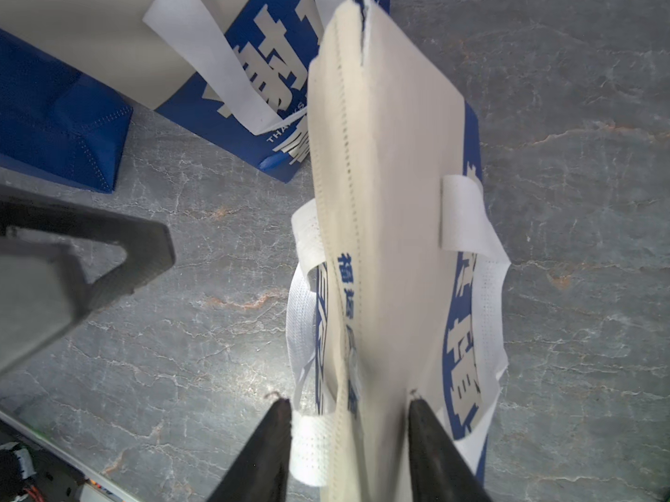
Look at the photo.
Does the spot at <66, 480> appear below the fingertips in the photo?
yes
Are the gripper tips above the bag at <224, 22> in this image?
no
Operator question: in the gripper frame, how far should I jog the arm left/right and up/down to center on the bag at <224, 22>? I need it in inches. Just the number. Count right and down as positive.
[-2.7, -4.4]
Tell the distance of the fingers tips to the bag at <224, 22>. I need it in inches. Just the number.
7.6
